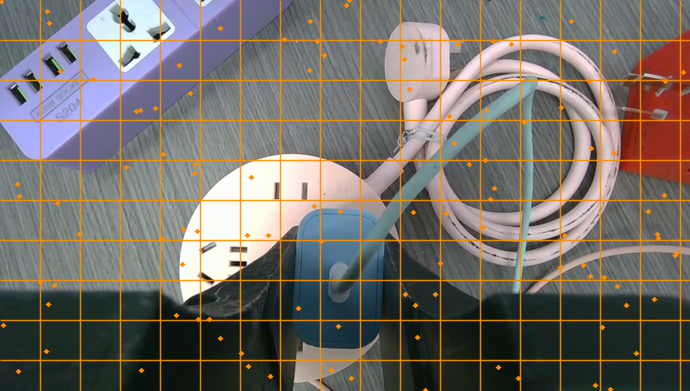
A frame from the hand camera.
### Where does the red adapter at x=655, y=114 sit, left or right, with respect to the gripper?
I'd say right.

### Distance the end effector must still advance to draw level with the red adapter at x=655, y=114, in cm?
It's 5.0 cm.

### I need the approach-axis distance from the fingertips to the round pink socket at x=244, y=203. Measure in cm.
The round pink socket at x=244, y=203 is 1.7 cm ahead.

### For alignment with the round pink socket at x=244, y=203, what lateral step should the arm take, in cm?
Close to 4.4 cm left.

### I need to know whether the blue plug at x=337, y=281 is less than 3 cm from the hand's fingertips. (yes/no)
no

